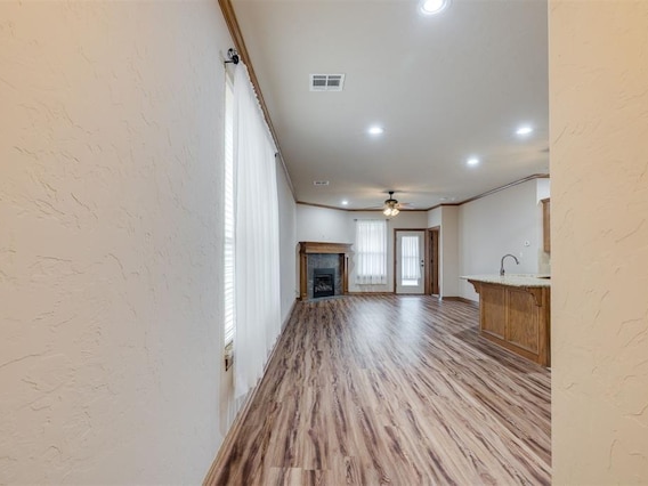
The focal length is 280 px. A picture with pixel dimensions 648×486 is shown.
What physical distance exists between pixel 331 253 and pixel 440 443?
6.51m

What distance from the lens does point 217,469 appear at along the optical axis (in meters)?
1.55

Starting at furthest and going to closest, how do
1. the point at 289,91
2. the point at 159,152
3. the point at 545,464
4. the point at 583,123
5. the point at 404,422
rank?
the point at 289,91
the point at 404,422
the point at 545,464
the point at 159,152
the point at 583,123

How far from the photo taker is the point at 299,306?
6.68 m

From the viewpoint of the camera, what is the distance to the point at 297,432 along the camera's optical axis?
1.90 m

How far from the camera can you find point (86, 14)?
26.2 inches

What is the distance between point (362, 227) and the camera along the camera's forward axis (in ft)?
29.3

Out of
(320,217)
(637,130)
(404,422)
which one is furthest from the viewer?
(320,217)

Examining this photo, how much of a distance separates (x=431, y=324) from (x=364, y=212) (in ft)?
15.2

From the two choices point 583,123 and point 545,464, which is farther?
point 545,464

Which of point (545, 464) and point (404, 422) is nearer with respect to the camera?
point (545, 464)

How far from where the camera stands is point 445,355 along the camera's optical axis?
3.44 m

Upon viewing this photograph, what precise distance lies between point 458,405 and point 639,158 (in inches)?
91.2

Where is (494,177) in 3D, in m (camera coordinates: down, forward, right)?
(-1.23, 5.38, 3.19)

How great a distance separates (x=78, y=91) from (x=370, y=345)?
3824 mm

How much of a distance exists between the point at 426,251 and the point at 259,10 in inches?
328

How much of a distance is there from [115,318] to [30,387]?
251mm

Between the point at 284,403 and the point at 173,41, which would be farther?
the point at 284,403

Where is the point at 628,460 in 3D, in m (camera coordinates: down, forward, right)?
(0.42, 0.56, 0.59)

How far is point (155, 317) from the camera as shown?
0.98 metres

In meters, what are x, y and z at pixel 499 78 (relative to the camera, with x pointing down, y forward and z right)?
(-1.36, 2.36, 1.44)

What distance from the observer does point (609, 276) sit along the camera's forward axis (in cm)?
60

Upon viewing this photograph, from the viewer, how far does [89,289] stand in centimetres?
67
